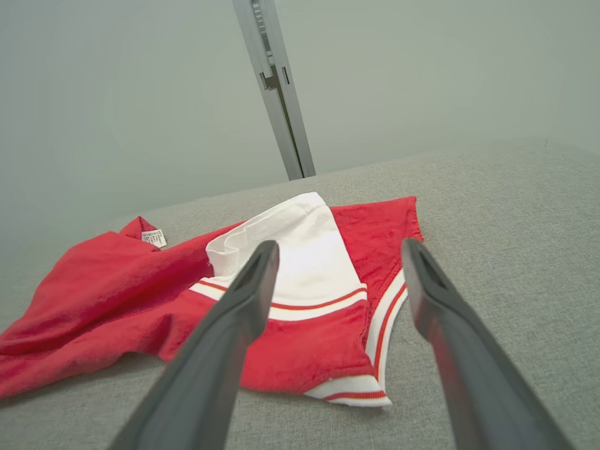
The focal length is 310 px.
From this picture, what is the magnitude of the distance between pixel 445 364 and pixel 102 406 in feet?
0.858

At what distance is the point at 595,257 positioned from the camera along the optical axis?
21.7 centimetres

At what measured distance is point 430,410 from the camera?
0.567 ft

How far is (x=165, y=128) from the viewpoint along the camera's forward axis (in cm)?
76.0

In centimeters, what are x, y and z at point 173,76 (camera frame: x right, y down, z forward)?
(-27.3, -32.4, 69.5)

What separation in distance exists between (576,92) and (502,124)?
0.556 ft

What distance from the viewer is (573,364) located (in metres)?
0.164

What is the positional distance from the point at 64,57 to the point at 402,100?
74.5cm

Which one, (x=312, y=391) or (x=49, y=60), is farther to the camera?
(x=49, y=60)

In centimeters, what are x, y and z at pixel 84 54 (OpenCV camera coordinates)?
(-45.8, -36.4, 68.4)

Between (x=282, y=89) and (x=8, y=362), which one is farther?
(x=282, y=89)

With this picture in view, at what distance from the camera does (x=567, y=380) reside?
0.522 feet

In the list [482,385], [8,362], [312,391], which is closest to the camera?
[482,385]

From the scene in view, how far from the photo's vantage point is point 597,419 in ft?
0.463

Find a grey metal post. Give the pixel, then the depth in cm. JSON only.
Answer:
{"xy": [275, 93], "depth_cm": 70.2}

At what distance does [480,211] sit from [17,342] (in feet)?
1.424

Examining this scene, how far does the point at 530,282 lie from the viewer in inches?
8.47

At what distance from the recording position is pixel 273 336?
0.227m
